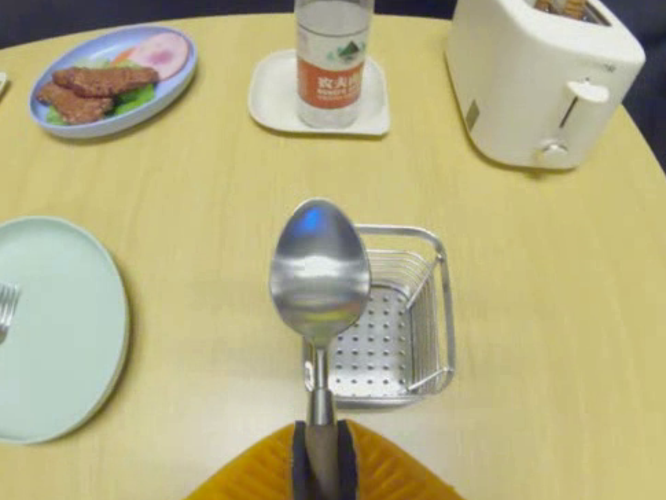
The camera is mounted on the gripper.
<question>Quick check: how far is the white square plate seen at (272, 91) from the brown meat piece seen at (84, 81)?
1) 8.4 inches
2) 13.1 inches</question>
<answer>1) 8.4 inches</answer>
